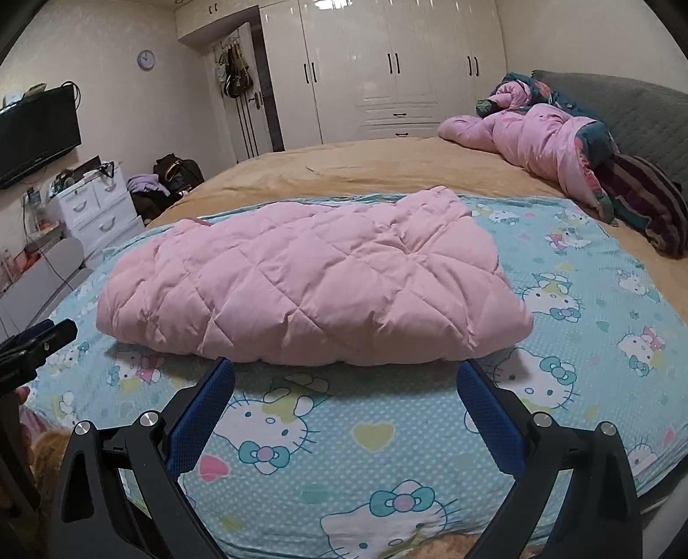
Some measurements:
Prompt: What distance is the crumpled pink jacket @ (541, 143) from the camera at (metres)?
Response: 0.66 metres

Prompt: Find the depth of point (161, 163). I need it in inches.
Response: 75 inches

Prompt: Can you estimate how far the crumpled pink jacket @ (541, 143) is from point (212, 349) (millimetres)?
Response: 1044 millimetres

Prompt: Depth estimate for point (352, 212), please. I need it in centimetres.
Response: 38 centimetres

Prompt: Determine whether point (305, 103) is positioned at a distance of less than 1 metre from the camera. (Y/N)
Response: N

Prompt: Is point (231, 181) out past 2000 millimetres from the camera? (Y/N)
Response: N

